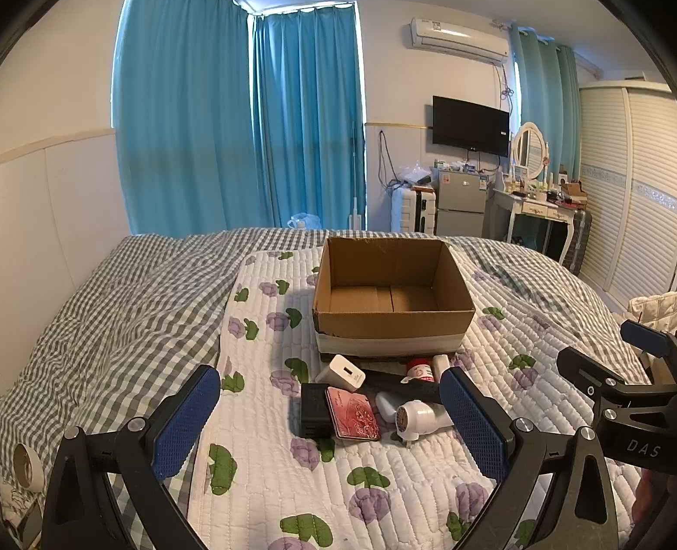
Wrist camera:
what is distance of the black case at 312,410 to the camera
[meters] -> 0.276 m
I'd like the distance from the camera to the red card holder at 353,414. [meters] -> 0.279 m
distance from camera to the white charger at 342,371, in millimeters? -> 316 mm
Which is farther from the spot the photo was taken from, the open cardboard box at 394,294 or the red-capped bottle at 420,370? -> The open cardboard box
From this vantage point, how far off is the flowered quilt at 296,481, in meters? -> 0.191 m
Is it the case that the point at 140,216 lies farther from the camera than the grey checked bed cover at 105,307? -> Yes
